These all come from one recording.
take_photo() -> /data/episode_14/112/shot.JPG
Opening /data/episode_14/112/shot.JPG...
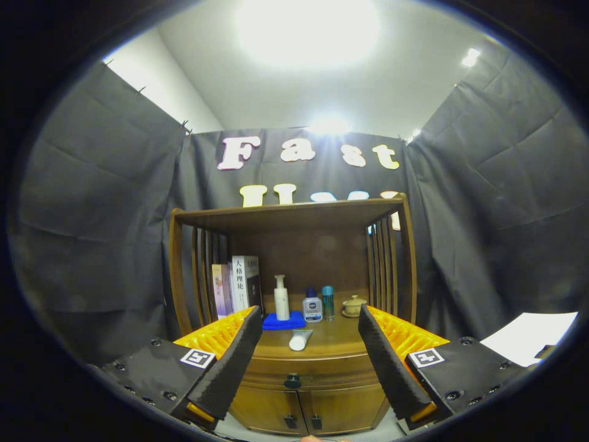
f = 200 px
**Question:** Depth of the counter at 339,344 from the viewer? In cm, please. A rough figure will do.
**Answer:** 41 cm

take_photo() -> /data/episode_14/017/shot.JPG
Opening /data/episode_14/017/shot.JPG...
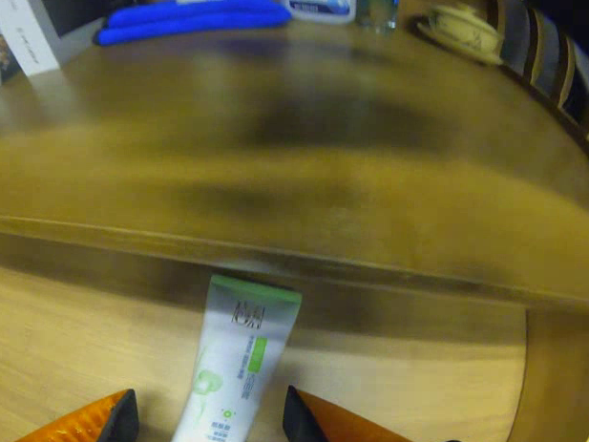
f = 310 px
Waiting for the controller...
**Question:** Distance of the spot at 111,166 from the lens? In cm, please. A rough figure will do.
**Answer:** 9 cm

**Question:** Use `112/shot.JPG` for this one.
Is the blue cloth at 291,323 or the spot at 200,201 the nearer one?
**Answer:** the blue cloth at 291,323

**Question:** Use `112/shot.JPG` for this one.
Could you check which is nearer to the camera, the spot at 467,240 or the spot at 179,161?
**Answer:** the spot at 467,240

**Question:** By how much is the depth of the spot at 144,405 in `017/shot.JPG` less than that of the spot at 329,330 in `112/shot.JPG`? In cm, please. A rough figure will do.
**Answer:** 37 cm

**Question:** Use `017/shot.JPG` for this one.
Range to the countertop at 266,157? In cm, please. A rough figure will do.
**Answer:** 10 cm

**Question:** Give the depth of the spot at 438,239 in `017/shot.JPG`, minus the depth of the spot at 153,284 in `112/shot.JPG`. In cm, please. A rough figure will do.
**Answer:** -72 cm

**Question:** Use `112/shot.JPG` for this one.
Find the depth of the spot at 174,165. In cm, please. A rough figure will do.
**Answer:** 122 cm

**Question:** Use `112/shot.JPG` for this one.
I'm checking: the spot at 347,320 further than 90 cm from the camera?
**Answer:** no

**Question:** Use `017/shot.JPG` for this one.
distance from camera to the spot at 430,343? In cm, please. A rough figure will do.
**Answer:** 18 cm

